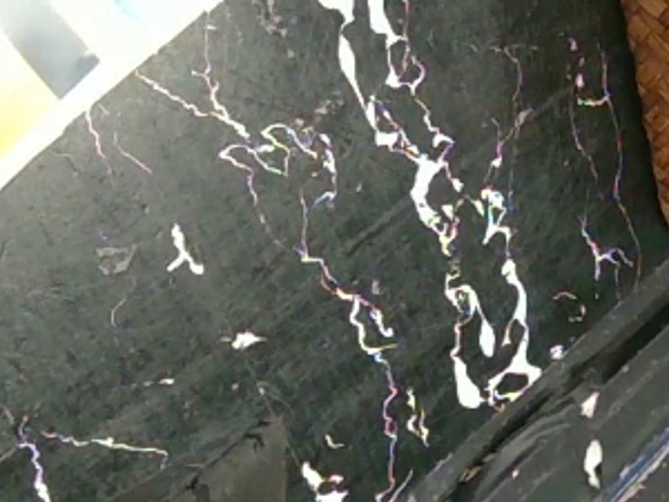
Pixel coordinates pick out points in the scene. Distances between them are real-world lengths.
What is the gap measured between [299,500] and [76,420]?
0.085 meters

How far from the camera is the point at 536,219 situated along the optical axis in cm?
34.0

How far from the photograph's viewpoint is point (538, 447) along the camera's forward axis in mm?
389

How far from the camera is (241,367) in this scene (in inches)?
11.21

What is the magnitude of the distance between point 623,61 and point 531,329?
0.104 meters

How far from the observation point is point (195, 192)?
10.21 inches

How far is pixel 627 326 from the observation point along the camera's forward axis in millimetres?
399

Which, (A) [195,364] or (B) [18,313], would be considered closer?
(B) [18,313]

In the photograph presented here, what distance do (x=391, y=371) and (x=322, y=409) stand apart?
28mm

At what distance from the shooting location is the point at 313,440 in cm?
30.9

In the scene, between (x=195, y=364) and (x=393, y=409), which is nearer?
(x=195, y=364)

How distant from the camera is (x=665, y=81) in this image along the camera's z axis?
334 millimetres

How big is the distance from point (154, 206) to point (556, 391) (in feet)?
0.647

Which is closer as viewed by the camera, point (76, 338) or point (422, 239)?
point (76, 338)

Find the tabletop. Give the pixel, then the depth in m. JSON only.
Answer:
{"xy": [328, 228], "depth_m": 0.288}

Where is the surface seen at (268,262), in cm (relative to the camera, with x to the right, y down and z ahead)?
(-1.7, 0.3, 27.9)

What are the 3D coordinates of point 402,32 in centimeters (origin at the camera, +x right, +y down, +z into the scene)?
(2.1, -6.2, 28.2)

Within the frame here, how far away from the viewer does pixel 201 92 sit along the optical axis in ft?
0.828
